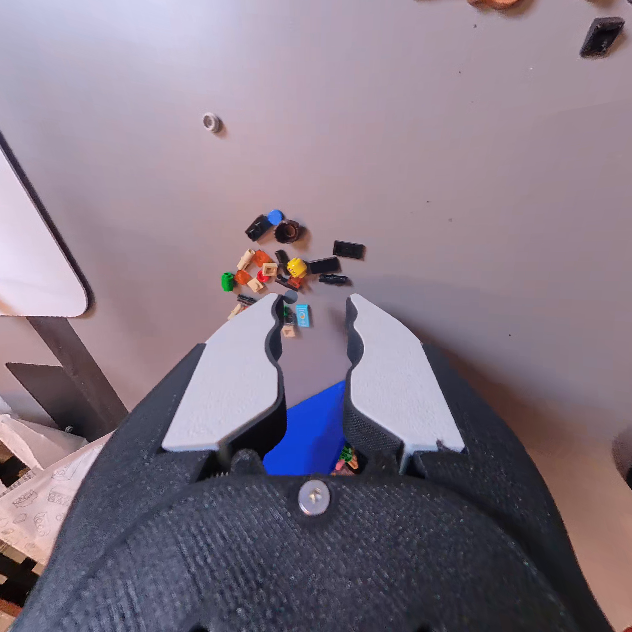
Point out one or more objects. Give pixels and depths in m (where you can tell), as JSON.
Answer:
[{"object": "green cylinder", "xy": [227, 281], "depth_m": 0.171}, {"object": "grey desk", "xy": [444, 154], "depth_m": 0.120}, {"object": "light blue tile", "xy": [303, 315], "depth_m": 0.176}, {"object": "brown ring", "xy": [289, 231]}, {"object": "small grey ring", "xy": [212, 122]}]

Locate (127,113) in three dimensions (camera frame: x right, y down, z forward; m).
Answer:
(-0.098, -0.106, 0.138)

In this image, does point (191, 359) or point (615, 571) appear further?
point (615, 571)

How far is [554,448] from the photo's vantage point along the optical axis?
7.65 inches

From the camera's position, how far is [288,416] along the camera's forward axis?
0.221m

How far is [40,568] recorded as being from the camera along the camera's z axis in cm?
176.5

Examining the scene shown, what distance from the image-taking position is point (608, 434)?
0.178 m

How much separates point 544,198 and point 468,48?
2.73 inches

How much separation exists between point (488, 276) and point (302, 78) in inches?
5.22

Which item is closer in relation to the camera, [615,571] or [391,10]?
[391,10]

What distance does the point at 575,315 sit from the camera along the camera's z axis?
144 millimetres

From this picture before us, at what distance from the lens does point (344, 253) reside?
15.0cm

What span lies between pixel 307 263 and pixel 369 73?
0.090m

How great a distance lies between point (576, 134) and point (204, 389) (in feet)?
0.559

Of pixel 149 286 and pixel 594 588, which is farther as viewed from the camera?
pixel 594 588

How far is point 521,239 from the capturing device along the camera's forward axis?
0.131m

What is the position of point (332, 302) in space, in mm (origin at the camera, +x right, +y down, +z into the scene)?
(11, -9, 171)

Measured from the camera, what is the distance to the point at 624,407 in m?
0.165
